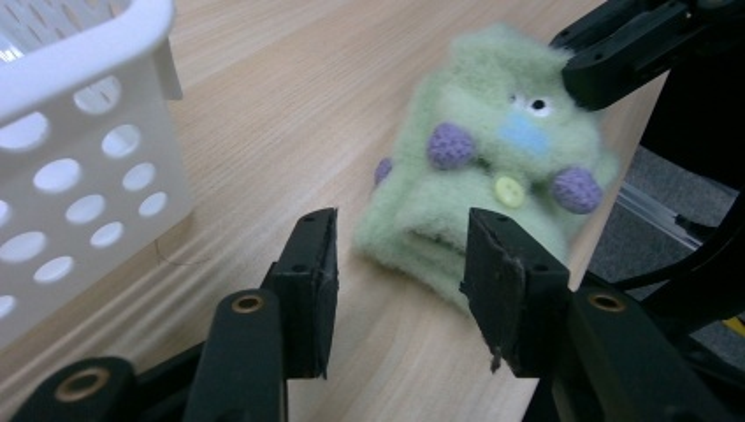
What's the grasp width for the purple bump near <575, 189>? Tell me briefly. Around 1.6 centimeters across.
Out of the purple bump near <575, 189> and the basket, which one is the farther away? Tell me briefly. The purple bump is farther.
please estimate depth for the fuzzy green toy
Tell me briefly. Looks like 12.1 centimeters.
